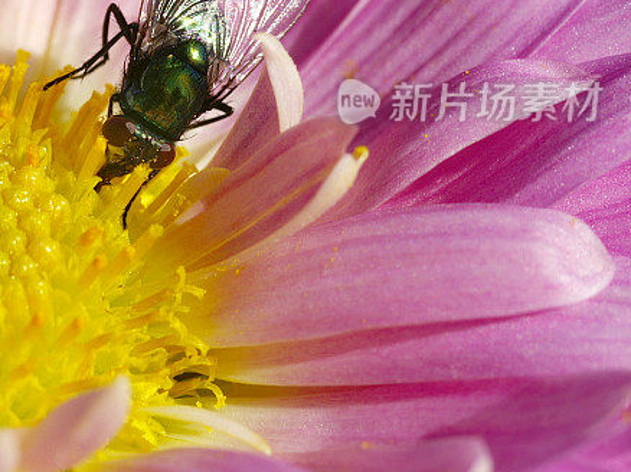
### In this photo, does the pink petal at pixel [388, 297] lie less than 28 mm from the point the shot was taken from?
no

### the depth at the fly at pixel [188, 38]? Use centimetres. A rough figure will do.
5 cm

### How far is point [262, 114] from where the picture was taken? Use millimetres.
50 mm

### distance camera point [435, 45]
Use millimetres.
51 mm

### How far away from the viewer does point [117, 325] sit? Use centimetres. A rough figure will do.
5 cm

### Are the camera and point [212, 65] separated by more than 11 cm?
no

